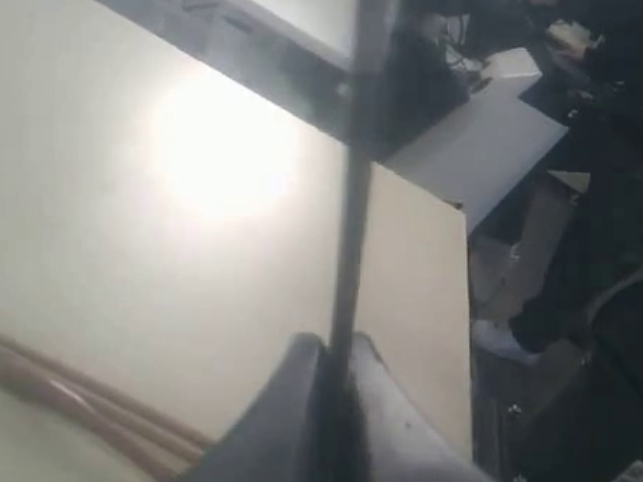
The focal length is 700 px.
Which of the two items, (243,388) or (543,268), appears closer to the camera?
(243,388)

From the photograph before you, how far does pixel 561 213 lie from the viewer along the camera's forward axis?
7.137 feet

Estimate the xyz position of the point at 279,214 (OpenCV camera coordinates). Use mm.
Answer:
(-39, -25, 653)

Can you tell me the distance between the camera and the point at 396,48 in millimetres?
1828

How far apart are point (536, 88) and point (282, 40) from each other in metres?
0.861

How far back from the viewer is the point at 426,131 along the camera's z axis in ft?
6.318

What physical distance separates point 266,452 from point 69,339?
1.179ft

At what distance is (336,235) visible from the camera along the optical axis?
0.671 metres

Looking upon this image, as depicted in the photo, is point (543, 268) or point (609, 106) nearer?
point (609, 106)

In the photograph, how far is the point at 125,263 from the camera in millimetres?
489

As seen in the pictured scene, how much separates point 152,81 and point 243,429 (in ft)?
2.366

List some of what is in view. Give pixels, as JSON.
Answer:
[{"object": "thin handle", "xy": [360, 114]}]

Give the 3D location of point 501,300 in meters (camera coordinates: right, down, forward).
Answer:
(0.589, 0.194, 2.309)

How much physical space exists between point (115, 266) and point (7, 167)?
115mm

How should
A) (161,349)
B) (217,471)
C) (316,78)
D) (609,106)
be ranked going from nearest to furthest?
1. (217,471)
2. (161,349)
3. (316,78)
4. (609,106)

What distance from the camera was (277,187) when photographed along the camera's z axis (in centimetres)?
69.5

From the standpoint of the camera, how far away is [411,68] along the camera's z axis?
72.25 inches

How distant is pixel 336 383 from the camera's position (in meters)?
0.098
